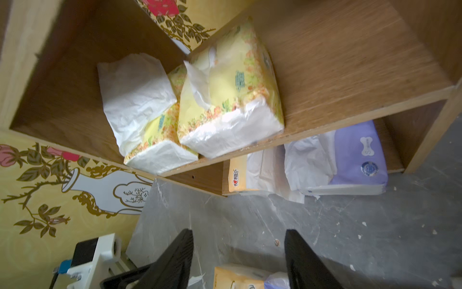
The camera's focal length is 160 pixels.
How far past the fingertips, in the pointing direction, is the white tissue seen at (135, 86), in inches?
5.7 in
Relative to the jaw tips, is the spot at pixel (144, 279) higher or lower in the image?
lower
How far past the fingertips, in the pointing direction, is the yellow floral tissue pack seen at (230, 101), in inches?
2.6 in
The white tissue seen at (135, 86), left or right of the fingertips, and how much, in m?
0.126 m to the left
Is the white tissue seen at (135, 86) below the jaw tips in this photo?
no
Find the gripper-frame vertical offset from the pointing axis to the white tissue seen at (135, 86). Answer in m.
0.059 m up
